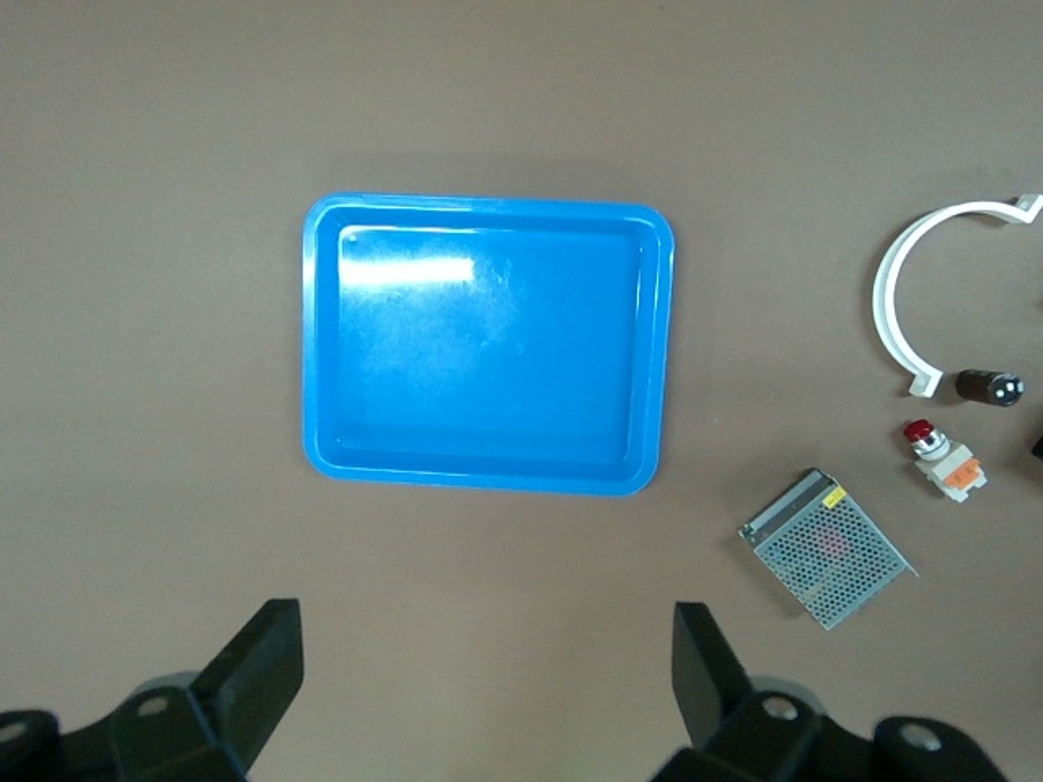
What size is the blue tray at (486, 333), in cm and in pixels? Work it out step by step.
Physical size: about 33.2 cm
Opposite edges: (303, 334), (665, 352)
Apparent size = sqrt((665 - 303)^2 + (352 - 334)^2) = 362 px
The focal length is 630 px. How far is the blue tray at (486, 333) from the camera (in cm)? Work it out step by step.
Distance from the camera = focal length * physical size / apparent size = 630 * 33.2 / 362 = 57.8 cm
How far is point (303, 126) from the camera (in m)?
0.582
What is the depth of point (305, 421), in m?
0.592
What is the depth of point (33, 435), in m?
0.632
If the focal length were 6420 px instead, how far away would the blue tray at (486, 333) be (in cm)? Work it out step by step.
Distance from the camera = focal length * physical size / apparent size = 6420 * 33.2 / 362 = 588.8 cm
